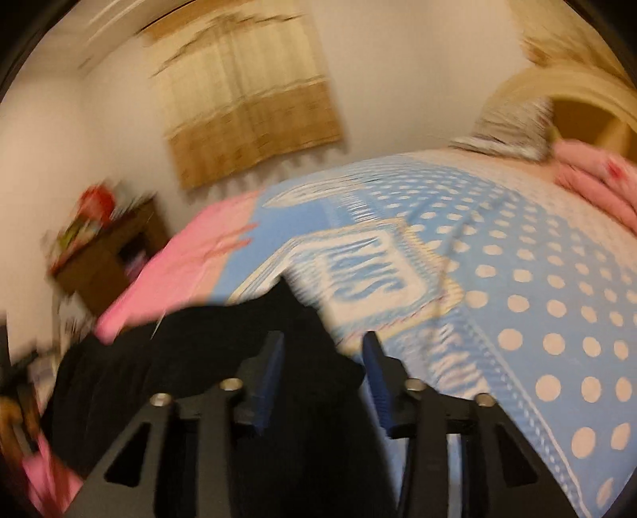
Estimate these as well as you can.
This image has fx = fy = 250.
> Is the camera more than 290 centimetres away from point x=229, y=164? Yes or no?
No
> Estimate how far from the lens the blue-and-white polka-dot bedspread seen at x=518, y=279 is. Give it in centimetres.
Roughly 22.0 centimetres
> What's the 3D distance point x=229, y=164 to the blue-and-white polka-dot bedspread seen at x=518, y=279? Give it in centimetres.
Roughly 199.4 centimetres
> Depth of the cream-framed panel seen at x=366, y=271 from the viewer? Give it in centimetres.
Roughly 32.7 centimetres
> Can you tell how far point x=149, y=308 is from the camera? Give it in centimetres.
Roughly 39.2 centimetres
> Can you measure point x=261, y=158 to the cream-framed panel seen at x=366, y=271? Give it in centimetres.
Roughly 173.5 centimetres
